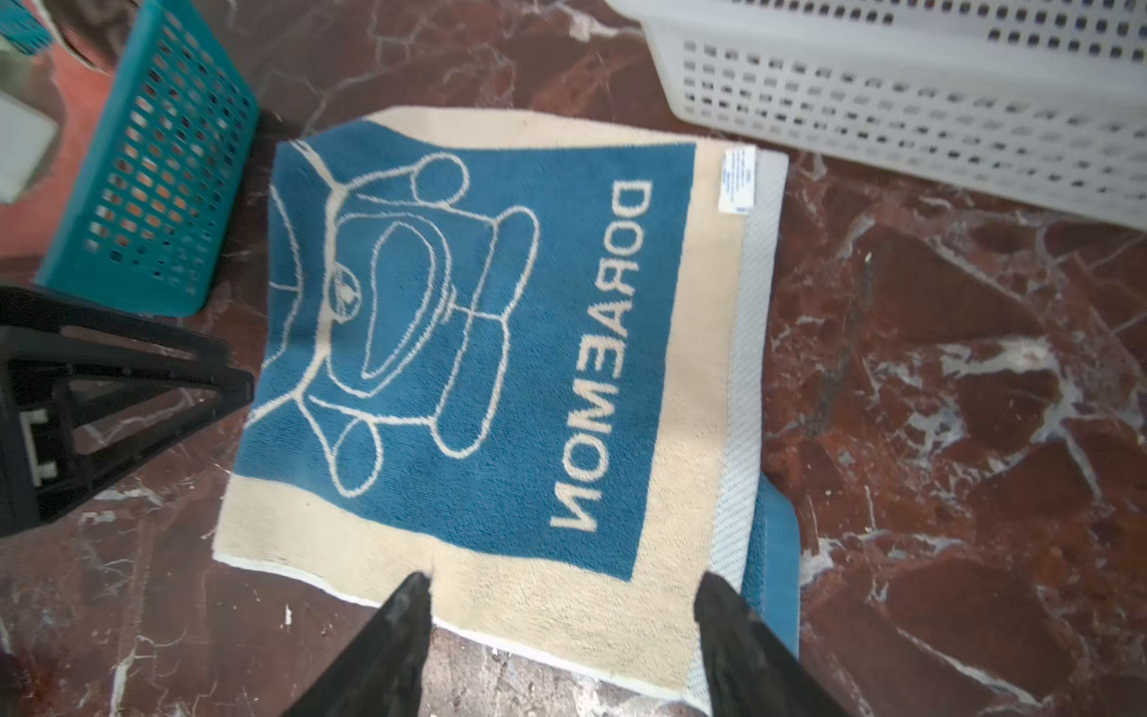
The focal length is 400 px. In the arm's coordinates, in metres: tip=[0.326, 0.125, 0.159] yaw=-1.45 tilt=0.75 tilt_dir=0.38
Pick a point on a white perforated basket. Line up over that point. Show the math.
White perforated basket: at (993, 95)
Going straight down, the gripper lands at: (613, 518)
Offset right in the image ≈ 0.169 m
Offset up in the image ≈ 0.165 m
Image right, in the arm's axes = (cos(yaw), sin(yaw)) = (cos(-1.45), sin(-1.45)) = (0.121, -0.993)
Image up, in the arm's axes = (-sin(yaw), cos(yaw)) = (0.993, 0.121)
Move = offset right × image right + offset up × image up = 0.169 × (0.121, -0.993) + 0.165 × (0.993, 0.121) = (0.184, -0.148) m
New position = tip + move = (0.326, 0.125) + (0.184, -0.148) = (0.510, -0.023) m
Distance to move = √(0.184² + (-0.148)²) = 0.236 m
Lined up already (within 0.02 m)? 0.236 ≥ 0.02, so no
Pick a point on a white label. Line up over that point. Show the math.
White label: at (738, 170)
Going straight down, the gripper lands at: (613, 518)
Offset right in the image ≈ 0.088 m
Offset up in the image ≈ 0.201 m
Image right, in the arm's axes = (cos(yaw), sin(yaw)) = (cos(-1.45), sin(-1.45)) = (0.121, -0.993)
Image up, in the arm's axes = (-sin(yaw), cos(yaw)) = (0.993, 0.121)
Move = offset right × image right + offset up × image up = 0.088 × (0.121, -0.993) + 0.201 × (0.993, 0.121) = (0.210, -0.063) m
New position = tip + move = (0.326, 0.125) + (0.210, -0.063) = (0.536, 0.062) m
Distance to move = √(0.210² + (-0.063)²) = 0.219 m
Lined up already (within 0.02 m)? 0.219 ≥ 0.02, so no
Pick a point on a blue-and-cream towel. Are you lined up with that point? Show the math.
Blue-and-cream towel: at (503, 424)
Going straight down, the gripper lands at: (613, 518)
Offset right in the image ≈ -0.068 m
Offset up in the image ≈ 0.053 m
Image right, in the arm's axes = (cos(yaw), sin(yaw)) = (cos(-1.45), sin(-1.45)) = (0.121, -0.993)
Image up, in the arm's axes = (-sin(yaw), cos(yaw)) = (0.993, 0.121)
Move = offset right × image right + offset up × image up = -0.068 × (0.121, -0.993) + 0.053 × (0.993, 0.121) = (0.044, 0.074) m
New position = tip + move = (0.326, 0.125) + (0.044, 0.074) = (0.370, 0.199) m
Distance to move = √(0.044² + 0.074²) = 0.086 m
Lined up (within 0.02 m)? 0.086 ≥ 0.02, so no
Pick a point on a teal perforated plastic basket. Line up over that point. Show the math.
Teal perforated plastic basket: at (133, 252)
Going straight down, the gripper lands at: (613, 518)
Offset right in the image ≈ -0.313 m
Offset up in the image ≈ 0.161 m
Image right, in the arm's axes = (cos(yaw), sin(yaw)) = (cos(-1.45), sin(-1.45)) = (0.121, -0.993)
Image up, in the arm's axes = (-sin(yaw), cos(yaw)) = (0.993, 0.121)
Move = offset right × image right + offset up × image up = -0.313 × (0.121, -0.993) + 0.161 × (0.993, 0.121) = (0.122, 0.330) m
New position = tip + move = (0.326, 0.125) + (0.122, 0.330) = (0.448, 0.455) m
Distance to move = √(0.122² + 0.330²) = 0.352 m
Lined up already (within 0.02 m)? 0.352 ≥ 0.02, so no
